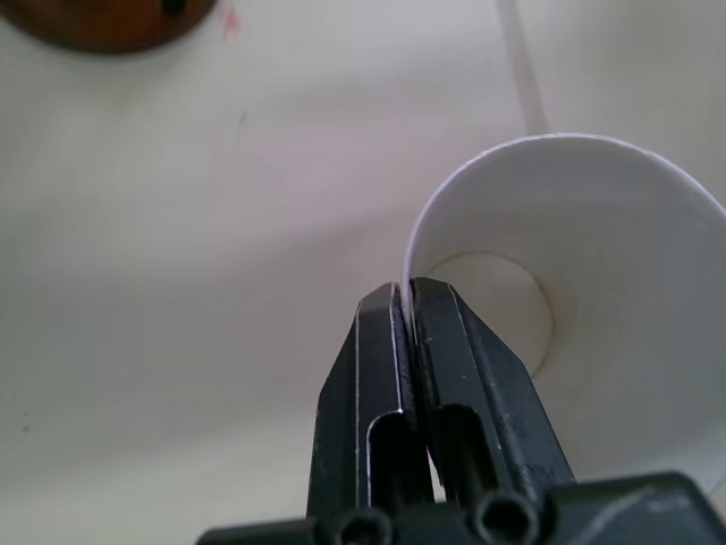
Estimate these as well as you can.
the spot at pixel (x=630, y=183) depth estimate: 3.5 inches
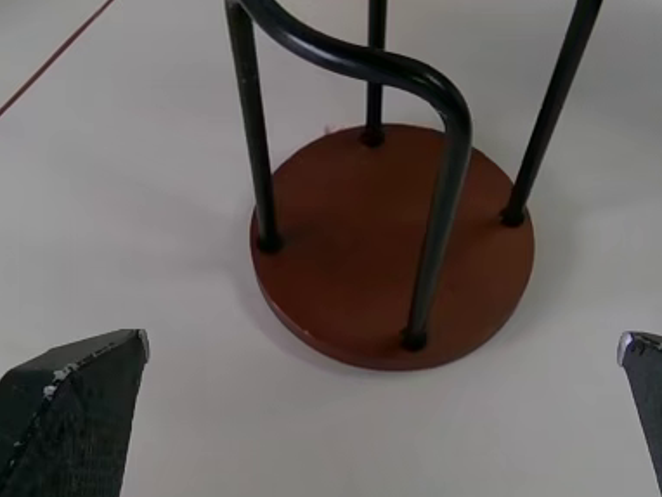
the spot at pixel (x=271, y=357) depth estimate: 9.0 inches
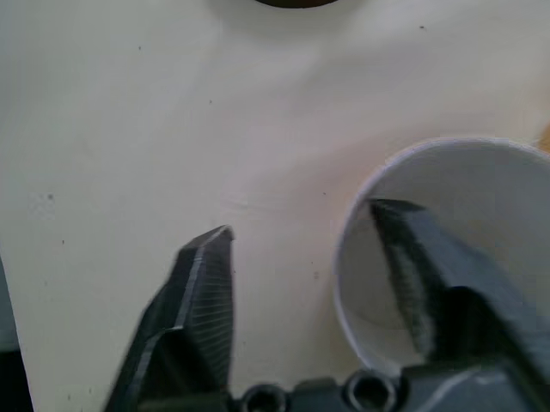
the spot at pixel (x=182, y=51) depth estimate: 7.0 inches
